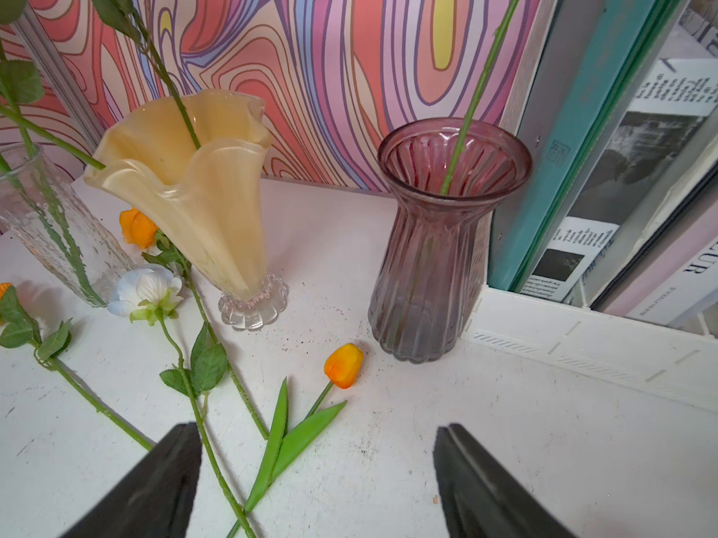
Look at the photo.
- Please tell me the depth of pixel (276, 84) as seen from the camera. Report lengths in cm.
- 50.1 centimeters
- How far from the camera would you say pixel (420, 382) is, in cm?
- 34.2 centimeters
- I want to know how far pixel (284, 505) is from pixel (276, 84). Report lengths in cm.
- 55.0 centimeters
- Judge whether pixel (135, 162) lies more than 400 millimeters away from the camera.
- no
